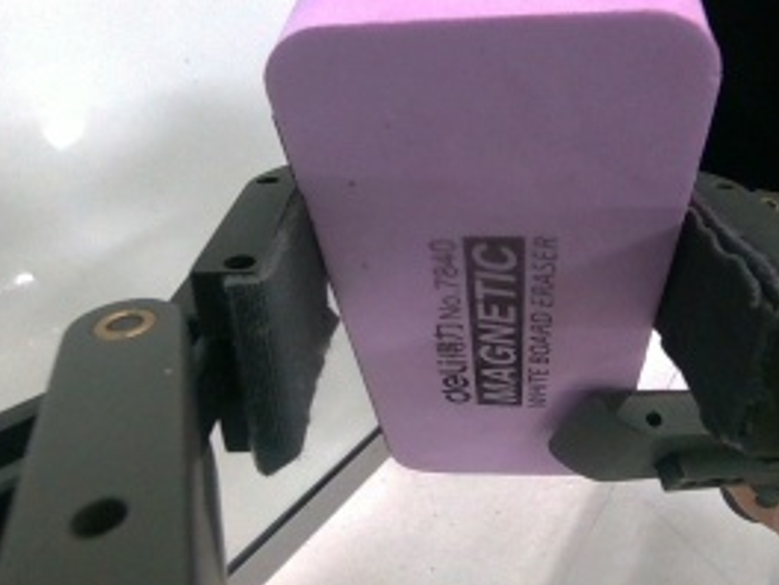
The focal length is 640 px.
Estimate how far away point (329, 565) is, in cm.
21.0
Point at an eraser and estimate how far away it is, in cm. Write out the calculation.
Position in the image: (494, 202)
Opposite edges: (305, 197), (689, 197)
Span in pixels = 689 - 305 = 384 px
Physical span ~ 5.5 cm
Depth = focal length * physical span / span in pixels = 640 * 5.5 / 384 = 9.2 cm
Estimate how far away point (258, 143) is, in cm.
33.6
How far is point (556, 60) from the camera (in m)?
0.075
